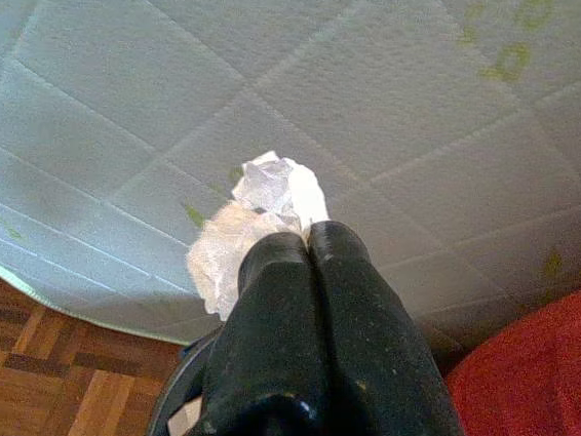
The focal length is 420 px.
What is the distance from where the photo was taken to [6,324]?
2.688ft

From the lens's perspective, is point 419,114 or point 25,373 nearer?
point 419,114

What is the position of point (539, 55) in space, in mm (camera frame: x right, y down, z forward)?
(116, -75, 189)

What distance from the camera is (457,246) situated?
332 millimetres

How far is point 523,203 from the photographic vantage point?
27.4 centimetres

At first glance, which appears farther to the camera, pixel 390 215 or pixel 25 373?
pixel 25 373

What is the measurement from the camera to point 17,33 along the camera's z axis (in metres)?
0.231

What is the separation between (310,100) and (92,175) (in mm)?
208

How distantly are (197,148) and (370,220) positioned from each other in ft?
0.460

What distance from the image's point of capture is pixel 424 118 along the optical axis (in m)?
0.229

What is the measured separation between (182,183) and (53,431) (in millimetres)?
637

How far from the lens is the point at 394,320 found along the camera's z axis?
62mm

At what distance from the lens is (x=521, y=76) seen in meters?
0.198

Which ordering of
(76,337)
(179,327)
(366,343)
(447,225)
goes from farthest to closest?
(76,337), (179,327), (447,225), (366,343)

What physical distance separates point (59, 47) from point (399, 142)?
0.203m

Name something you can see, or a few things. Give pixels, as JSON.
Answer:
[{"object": "crumpled white wad", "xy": [245, 238]}]

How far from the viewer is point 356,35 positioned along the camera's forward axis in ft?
0.644

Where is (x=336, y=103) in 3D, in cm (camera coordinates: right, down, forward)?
(2.5, -6.4, 23.1)
